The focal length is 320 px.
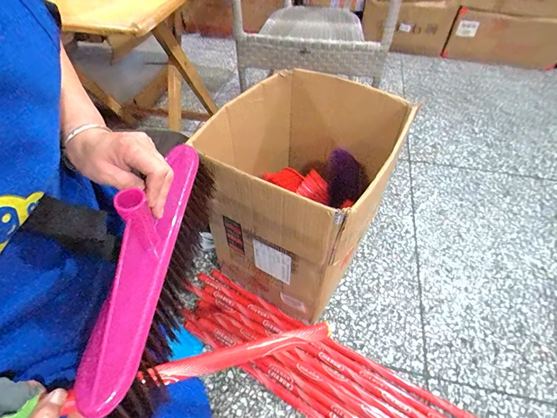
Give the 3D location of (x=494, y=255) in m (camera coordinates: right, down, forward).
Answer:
(0.710, 0.153, 1.049)

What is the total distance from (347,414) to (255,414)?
0.698ft

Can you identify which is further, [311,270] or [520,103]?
[520,103]

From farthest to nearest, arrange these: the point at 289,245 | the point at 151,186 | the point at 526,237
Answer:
the point at 526,237, the point at 289,245, the point at 151,186

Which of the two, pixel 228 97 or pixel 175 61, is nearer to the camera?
pixel 175 61

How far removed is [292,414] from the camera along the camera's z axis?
74.5 cm

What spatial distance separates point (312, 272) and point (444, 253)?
2.012 ft

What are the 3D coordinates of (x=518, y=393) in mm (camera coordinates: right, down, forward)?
(592, 454, 786)

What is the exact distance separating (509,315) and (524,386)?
186 millimetres

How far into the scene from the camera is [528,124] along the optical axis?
151.1 cm

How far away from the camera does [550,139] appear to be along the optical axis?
1.485 m

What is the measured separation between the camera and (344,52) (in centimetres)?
114.0

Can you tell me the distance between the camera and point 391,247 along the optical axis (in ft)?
3.455

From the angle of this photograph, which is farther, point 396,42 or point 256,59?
point 396,42

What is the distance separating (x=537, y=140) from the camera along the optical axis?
1.461m

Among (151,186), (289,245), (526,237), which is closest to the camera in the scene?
(151,186)

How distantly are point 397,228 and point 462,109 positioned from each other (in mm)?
976

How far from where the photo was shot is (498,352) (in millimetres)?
845

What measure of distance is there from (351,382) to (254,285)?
343mm

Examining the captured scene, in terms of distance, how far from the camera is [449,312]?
0.918 meters

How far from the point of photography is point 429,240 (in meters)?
1.078

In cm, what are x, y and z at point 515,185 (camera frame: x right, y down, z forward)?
(94.1, -9.3, 126.4)

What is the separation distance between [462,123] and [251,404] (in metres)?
1.519
